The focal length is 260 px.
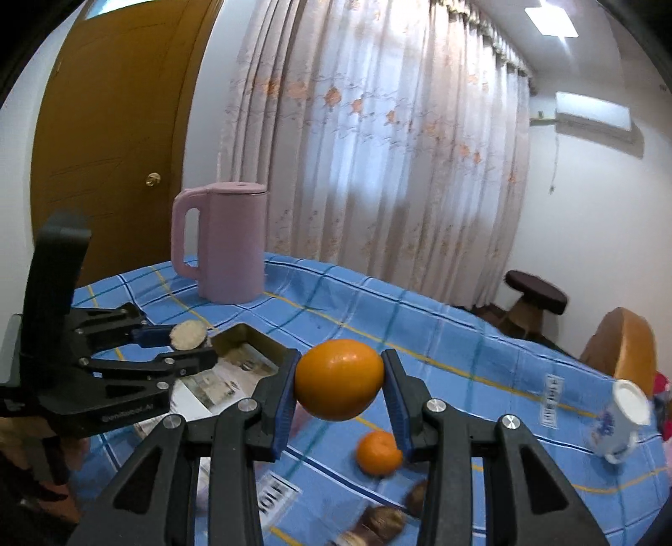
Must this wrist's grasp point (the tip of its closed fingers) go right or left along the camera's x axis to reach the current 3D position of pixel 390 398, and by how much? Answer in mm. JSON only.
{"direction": "right", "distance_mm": 19}

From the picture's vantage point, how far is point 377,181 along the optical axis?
1206mm

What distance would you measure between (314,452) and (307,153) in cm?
110.1

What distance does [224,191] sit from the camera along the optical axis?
373mm

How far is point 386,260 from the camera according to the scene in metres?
1.497

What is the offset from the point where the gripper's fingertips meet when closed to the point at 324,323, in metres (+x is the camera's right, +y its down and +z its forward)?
(-0.025, 0.021, 0.309)

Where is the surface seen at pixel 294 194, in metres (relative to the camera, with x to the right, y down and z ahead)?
(-0.189, -0.406, 1.042)

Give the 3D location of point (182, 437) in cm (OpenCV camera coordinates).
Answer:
(-4.5, 4.3, 5.5)

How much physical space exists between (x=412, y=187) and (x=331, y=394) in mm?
1443

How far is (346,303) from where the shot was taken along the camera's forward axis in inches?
18.19

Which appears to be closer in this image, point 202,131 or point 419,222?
point 202,131

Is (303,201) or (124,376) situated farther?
(303,201)

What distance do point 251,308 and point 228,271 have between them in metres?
0.079

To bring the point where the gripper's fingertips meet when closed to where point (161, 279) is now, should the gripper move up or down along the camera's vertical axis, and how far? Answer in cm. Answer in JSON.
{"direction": "up", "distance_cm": 5.7}

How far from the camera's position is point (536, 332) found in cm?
159.0

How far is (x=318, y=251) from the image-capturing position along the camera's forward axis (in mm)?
1205

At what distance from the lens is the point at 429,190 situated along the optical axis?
137.6cm

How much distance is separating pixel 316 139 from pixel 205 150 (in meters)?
0.477

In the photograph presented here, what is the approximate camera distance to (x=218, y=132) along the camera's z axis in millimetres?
769

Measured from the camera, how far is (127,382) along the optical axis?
0.101 m

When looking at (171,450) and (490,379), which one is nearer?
(171,450)

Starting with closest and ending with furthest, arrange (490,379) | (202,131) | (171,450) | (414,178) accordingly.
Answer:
(171,450) → (490,379) → (202,131) → (414,178)

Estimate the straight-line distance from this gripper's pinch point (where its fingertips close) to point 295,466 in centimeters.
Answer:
15.8

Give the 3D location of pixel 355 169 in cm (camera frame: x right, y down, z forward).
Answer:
(8.1, -59.0, 117.6)

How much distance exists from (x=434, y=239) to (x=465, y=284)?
684mm

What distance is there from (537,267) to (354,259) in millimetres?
1856

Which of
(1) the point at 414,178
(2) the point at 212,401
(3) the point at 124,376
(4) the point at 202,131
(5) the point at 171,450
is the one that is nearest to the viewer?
(5) the point at 171,450
